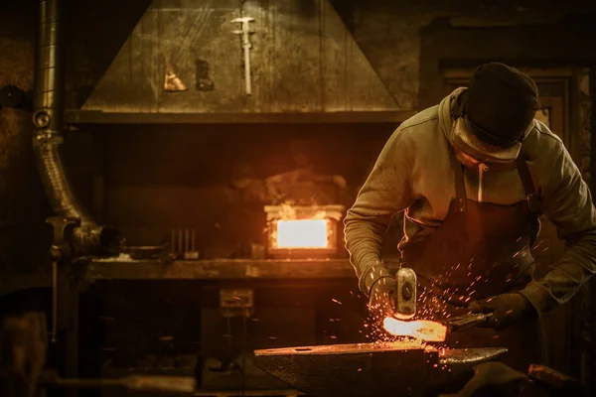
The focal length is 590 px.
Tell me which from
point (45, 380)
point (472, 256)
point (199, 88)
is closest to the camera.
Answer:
point (45, 380)

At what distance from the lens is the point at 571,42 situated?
17.1ft

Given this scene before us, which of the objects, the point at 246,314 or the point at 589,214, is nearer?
the point at 589,214

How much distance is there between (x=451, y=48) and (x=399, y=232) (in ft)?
5.55

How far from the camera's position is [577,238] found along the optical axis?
10.0ft

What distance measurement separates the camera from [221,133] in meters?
5.48

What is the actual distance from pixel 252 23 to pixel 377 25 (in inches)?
45.0

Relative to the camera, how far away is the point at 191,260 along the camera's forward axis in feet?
15.6

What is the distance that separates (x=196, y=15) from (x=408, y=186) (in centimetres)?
263

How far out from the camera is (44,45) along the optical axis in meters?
4.87

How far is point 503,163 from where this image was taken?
2.71 metres

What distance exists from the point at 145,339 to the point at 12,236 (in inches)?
59.5

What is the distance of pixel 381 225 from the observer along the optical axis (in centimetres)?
318

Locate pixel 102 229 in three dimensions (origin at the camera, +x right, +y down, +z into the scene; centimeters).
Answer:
(-155, 25, 469)

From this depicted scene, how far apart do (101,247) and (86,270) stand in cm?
21

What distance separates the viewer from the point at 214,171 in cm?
550

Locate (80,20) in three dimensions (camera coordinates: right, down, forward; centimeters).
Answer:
(-198, -163, 539)

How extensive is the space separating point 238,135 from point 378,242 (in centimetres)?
268

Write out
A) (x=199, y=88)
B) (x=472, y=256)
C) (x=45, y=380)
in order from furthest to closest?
(x=199, y=88) → (x=472, y=256) → (x=45, y=380)

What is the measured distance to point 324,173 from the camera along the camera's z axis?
17.8ft

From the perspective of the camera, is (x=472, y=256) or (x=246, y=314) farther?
(x=246, y=314)

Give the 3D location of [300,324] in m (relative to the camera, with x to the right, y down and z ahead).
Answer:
(0.02, 1.07, 5.05)

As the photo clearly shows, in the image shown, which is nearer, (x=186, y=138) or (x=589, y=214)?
(x=589, y=214)
